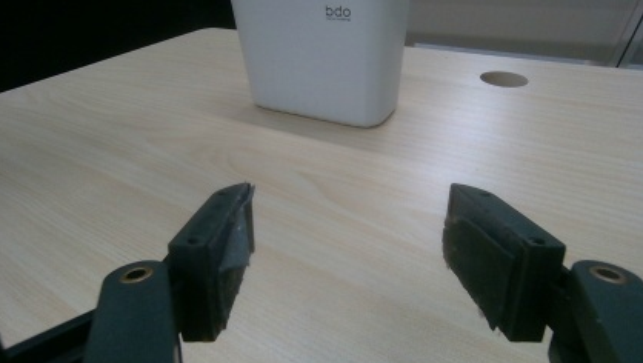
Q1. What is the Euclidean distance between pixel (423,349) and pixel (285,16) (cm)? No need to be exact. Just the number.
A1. 25

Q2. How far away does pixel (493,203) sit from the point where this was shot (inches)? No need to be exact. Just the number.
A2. 3

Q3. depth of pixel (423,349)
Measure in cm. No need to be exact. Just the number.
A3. 14

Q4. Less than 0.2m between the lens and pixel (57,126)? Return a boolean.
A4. false

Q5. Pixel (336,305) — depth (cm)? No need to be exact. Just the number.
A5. 16

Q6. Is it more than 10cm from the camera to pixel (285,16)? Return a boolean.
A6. true

